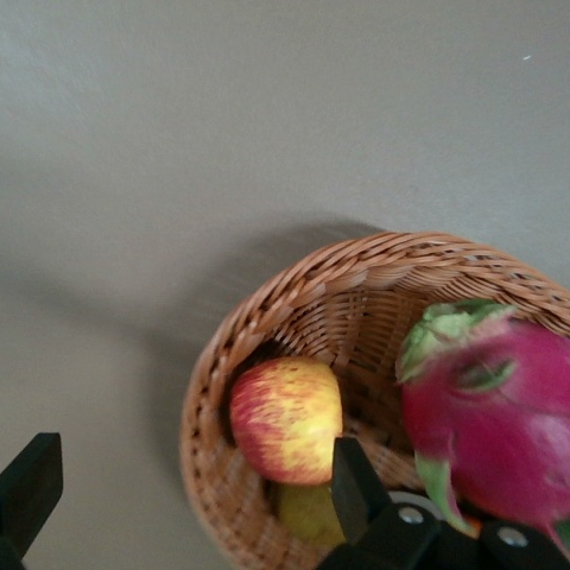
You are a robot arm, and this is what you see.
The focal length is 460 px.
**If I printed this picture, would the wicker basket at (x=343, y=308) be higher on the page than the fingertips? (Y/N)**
Y.

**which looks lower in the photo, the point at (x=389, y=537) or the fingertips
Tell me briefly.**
In the photo, the point at (x=389, y=537) appears lower than the fingertips.

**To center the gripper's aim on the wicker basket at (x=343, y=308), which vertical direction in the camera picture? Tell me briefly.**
Shift up, then it points at the wicker basket at (x=343, y=308).

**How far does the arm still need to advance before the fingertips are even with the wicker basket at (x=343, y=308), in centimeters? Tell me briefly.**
Roughly 13.5cm ahead of the tips.

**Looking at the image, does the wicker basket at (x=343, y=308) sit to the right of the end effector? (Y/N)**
Y

